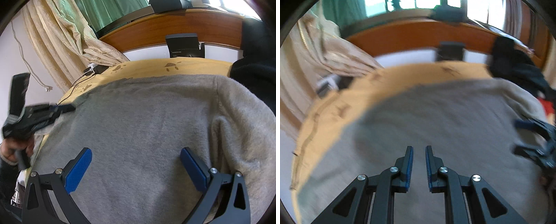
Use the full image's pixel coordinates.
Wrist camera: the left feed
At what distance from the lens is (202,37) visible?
0.643 feet

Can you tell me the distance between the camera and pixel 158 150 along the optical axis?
0.123 meters

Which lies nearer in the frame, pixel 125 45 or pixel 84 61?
pixel 125 45

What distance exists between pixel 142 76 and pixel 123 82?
0.054 meters

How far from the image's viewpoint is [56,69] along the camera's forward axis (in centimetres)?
66.5

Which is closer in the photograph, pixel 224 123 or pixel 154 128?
pixel 224 123

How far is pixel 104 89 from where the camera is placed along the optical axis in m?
0.288

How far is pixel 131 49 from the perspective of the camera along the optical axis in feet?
1.250

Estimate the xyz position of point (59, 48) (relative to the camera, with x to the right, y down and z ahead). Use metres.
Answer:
(-0.501, -0.448, 0.435)

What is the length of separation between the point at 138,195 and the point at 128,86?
22.5cm

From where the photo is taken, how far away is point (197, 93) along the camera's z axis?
151 millimetres

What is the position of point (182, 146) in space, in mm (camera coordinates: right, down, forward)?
(55, 34, 114)

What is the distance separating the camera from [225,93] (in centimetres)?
10.4

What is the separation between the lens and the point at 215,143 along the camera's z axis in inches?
3.62

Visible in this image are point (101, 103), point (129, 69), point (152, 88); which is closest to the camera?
point (152, 88)

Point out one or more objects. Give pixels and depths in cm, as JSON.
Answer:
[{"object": "grey sweater", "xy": [155, 129], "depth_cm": 14.5}, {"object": "yellow bedspread", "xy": [189, 67], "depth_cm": 22.7}]

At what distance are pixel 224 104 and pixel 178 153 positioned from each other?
0.092 m

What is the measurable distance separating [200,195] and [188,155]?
4.8cm
